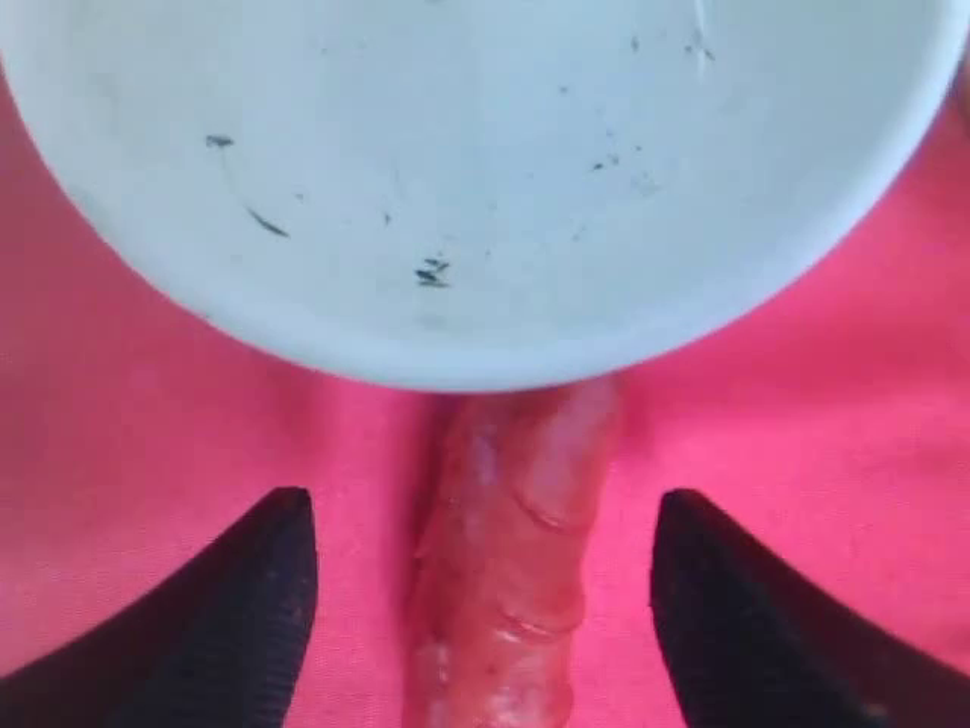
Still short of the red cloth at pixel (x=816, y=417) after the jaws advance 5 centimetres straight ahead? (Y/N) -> N
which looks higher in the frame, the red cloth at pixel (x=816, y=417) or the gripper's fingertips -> In the frame, the red cloth at pixel (x=816, y=417) appears higher than the gripper's fingertips.
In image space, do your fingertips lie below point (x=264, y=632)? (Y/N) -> N.
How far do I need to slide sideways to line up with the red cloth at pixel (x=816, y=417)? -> It's 61 millimetres right.
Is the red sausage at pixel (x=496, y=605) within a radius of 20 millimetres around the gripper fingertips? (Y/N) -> Y
